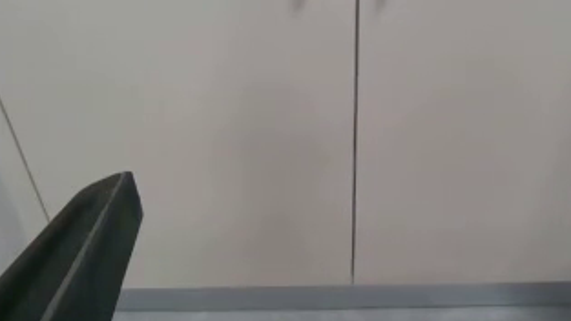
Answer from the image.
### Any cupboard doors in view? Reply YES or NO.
YES.

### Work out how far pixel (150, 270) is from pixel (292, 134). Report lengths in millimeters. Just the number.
308

